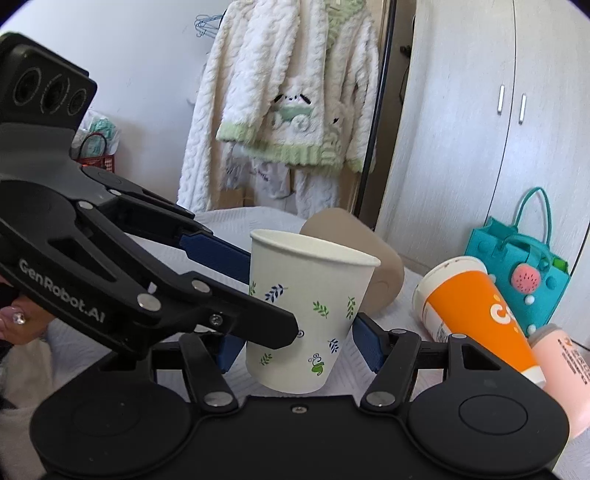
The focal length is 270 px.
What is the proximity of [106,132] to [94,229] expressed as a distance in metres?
1.213

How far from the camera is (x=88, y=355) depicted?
0.145 m

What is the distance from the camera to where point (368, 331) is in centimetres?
10.7

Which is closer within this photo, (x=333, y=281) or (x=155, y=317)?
(x=155, y=317)

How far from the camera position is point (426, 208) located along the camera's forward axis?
0.801 metres

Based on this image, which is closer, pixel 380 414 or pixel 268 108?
pixel 380 414

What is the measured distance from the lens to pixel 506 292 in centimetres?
52.4

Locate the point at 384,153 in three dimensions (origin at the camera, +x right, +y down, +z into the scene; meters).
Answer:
(0.349, -0.426, 1.023)

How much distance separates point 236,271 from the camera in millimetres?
171

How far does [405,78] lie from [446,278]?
1.144 meters

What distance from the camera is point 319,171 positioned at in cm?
77.0

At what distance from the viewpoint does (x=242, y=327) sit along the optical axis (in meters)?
0.101

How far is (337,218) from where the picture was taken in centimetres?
27.3

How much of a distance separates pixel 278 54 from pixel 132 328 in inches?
27.68

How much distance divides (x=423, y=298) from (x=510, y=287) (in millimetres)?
489

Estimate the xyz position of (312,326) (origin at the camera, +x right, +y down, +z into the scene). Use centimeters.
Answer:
(0.6, 2.9, 11.5)

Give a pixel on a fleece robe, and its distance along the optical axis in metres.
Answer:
[288, 103], 0.628 metres

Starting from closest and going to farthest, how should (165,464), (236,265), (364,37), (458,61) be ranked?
(165,464) < (236,265) < (458,61) < (364,37)
